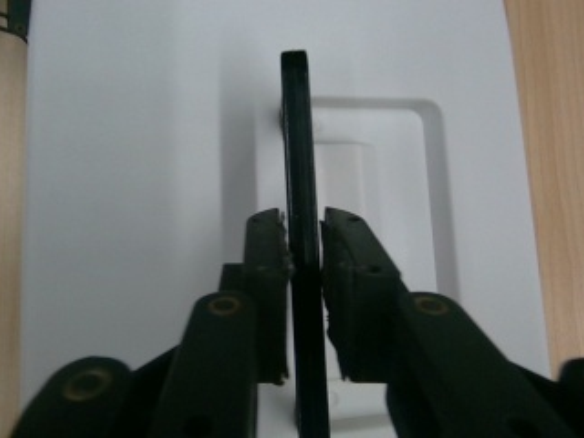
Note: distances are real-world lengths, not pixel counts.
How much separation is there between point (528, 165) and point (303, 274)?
0.287 meters

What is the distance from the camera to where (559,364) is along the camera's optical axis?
0.990 feet

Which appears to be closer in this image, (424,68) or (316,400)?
(316,400)

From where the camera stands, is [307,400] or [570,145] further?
[570,145]

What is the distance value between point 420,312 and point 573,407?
0.081 ft

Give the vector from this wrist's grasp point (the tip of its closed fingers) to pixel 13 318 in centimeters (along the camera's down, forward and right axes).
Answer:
(5.7, 12.8, -17.9)

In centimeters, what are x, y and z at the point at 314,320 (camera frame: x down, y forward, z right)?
(2.5, 10.0, 0.6)

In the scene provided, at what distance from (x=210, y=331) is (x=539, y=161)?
333 mm

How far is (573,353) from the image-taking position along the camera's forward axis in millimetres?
306

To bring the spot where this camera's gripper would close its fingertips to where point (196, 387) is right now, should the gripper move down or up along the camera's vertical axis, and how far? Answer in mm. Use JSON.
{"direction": "down", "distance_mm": 17}

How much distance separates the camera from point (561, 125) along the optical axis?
0.327 meters

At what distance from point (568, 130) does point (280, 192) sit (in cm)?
27.3

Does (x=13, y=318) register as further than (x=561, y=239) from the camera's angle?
No

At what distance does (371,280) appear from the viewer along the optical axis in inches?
3.15

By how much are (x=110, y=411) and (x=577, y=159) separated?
378 mm

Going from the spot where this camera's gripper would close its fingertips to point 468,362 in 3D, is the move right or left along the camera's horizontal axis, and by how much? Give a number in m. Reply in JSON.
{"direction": "right", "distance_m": 0.025}

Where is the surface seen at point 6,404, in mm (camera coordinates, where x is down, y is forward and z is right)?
(115, 235, -178)

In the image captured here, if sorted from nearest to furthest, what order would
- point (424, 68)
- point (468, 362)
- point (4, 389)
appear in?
1. point (468, 362)
2. point (424, 68)
3. point (4, 389)

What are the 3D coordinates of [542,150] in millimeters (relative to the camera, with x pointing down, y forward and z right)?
(-54, 322, 196)

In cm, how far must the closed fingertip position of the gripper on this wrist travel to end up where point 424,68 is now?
14.7

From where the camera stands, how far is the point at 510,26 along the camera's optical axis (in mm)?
329

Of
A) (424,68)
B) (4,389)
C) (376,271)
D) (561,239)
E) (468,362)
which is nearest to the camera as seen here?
(468,362)

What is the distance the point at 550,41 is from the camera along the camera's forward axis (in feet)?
1.096

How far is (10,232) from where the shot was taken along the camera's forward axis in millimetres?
245

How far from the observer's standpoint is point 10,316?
0.240 meters

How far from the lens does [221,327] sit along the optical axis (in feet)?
0.222

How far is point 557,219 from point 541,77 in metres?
0.115
